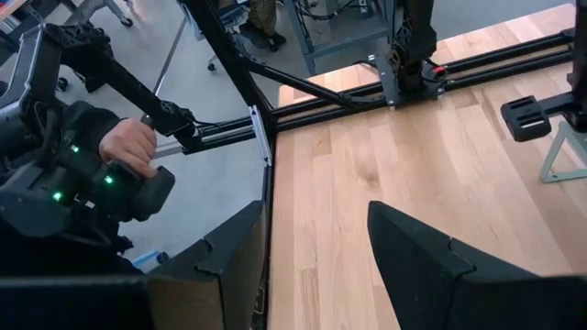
Question: Of the two, pixel x=127, y=27 and pixel x=208, y=163, which one is farther back?
Answer: pixel x=127, y=27

Question: Find the distance between pixel x=439, y=126 and the camera. (in metres)
Answer: 0.638

Question: Please determine how far apart pixel x=439, y=126 and pixel x=329, y=33 are. (in metres)
Answer: 1.754

Question: Pick the farther one: pixel x=393, y=76 or pixel x=329, y=33.
Answer: pixel x=329, y=33

